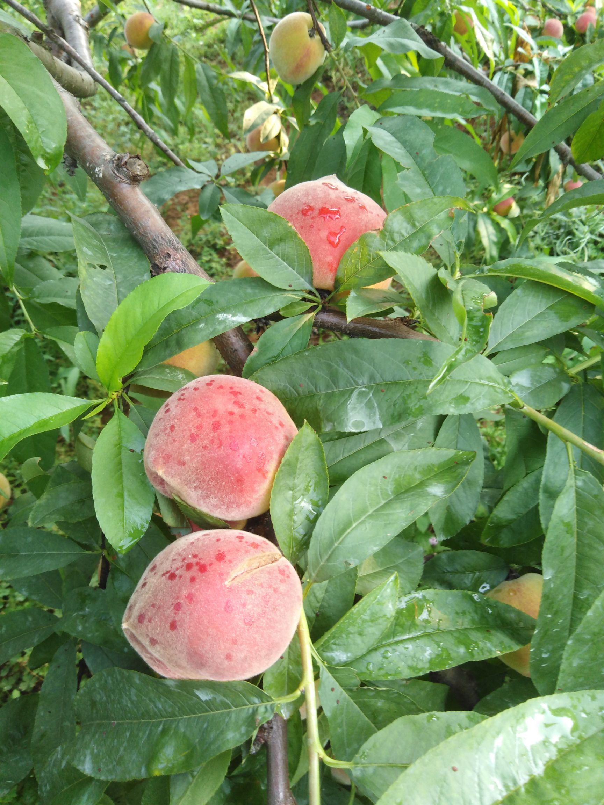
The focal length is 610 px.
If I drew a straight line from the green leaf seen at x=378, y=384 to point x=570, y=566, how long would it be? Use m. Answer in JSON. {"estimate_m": 0.12}
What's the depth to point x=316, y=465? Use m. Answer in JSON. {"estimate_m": 0.26}
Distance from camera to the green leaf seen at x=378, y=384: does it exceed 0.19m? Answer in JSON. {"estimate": true}
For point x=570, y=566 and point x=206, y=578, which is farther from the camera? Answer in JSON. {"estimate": "point x=570, y=566"}
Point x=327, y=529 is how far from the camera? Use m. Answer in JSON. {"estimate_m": 0.26}
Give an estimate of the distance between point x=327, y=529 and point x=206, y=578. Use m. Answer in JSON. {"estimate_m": 0.06}
